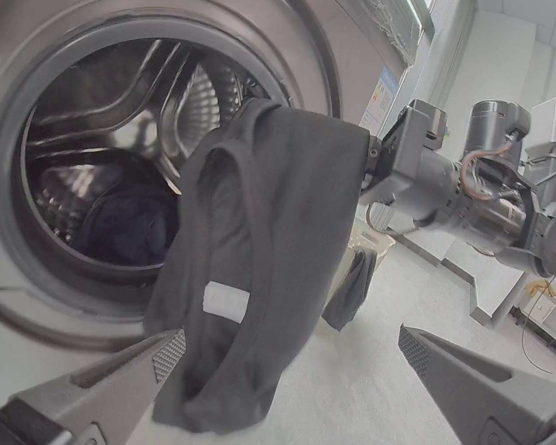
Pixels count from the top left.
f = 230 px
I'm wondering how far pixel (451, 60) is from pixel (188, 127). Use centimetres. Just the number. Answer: 236.0
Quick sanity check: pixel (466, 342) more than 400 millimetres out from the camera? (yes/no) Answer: yes
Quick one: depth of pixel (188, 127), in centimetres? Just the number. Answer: 43.9
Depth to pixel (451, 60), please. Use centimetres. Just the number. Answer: 143.4
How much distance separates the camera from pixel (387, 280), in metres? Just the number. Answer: 1.373
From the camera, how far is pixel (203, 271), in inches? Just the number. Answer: 6.5
